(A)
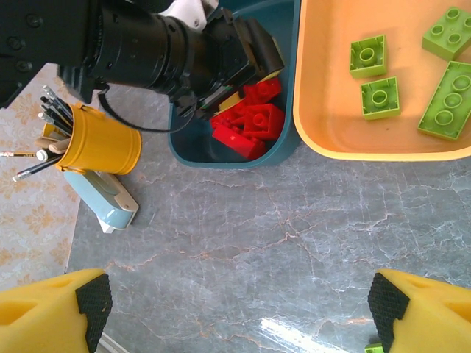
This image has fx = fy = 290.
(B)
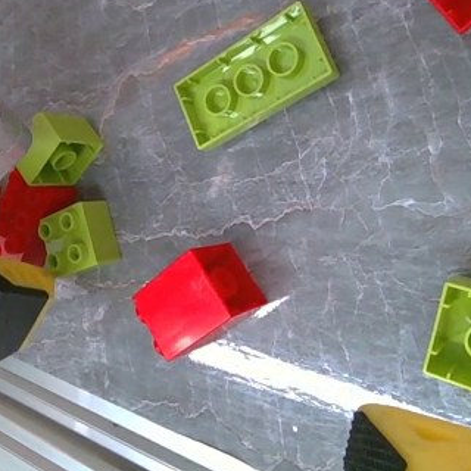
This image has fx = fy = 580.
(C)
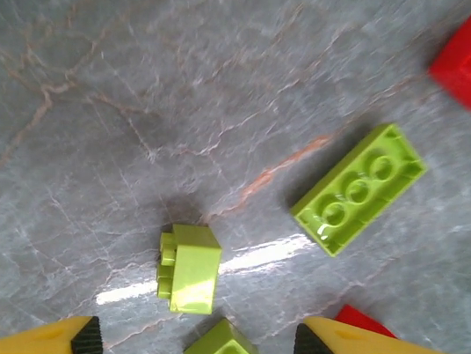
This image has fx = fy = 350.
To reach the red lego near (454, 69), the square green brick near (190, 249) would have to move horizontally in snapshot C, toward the right.
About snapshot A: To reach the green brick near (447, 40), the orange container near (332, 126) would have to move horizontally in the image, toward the right.
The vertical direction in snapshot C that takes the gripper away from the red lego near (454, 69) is down.
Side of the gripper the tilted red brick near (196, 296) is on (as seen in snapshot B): right
